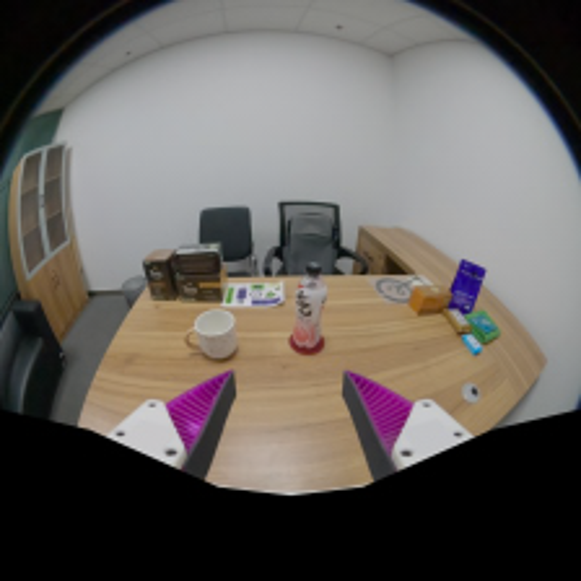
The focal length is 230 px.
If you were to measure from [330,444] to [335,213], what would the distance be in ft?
4.719

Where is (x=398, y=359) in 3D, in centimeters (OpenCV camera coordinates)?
(27.3, 17.7, 51.3)

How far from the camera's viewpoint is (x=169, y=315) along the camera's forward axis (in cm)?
61.5

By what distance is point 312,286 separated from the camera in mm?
445

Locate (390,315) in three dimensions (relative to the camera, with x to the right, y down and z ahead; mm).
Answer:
(314, 80, 668)

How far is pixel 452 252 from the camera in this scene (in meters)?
1.179

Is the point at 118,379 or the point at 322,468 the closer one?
the point at 322,468

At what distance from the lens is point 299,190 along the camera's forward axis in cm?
170.4

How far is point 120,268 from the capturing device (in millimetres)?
1764

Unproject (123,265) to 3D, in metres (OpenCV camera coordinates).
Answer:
(-1.641, -0.234, 1.758)

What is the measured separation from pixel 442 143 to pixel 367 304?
4.385ft

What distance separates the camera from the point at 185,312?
63.3 centimetres

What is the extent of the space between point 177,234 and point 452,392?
2.038 m

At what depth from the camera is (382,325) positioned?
2.053 ft

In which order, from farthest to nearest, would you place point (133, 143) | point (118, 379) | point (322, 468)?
point (133, 143), point (118, 379), point (322, 468)

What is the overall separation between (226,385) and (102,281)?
8.469 ft

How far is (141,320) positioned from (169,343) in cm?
16.4

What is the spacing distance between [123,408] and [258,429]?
30.2cm

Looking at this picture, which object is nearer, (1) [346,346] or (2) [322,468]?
(2) [322,468]

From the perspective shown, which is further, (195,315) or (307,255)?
(307,255)

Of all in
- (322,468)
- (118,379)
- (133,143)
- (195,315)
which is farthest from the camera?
(133,143)

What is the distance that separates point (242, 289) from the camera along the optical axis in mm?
759

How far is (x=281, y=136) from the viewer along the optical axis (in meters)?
1.449
